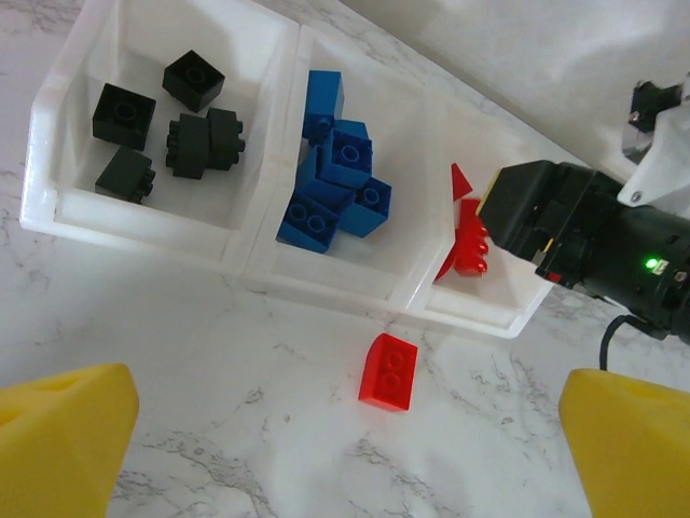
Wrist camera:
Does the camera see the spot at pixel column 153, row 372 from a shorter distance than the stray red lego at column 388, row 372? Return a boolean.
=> true
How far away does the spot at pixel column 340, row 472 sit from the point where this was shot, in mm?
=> about 281 mm
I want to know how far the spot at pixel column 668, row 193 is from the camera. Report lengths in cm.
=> about 23.4 cm
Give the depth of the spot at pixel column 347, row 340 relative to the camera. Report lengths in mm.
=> about 320 mm
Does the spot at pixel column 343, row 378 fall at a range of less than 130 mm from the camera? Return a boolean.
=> false
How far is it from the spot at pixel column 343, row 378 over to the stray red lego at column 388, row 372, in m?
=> about 0.033 m
